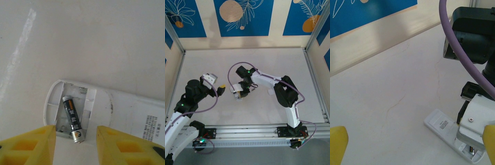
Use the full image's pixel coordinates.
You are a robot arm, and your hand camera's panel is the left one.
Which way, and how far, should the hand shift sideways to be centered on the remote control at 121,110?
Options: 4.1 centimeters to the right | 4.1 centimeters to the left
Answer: 4.1 centimeters to the right
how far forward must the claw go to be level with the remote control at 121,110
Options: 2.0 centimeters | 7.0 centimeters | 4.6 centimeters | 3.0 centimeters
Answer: 3.0 centimeters
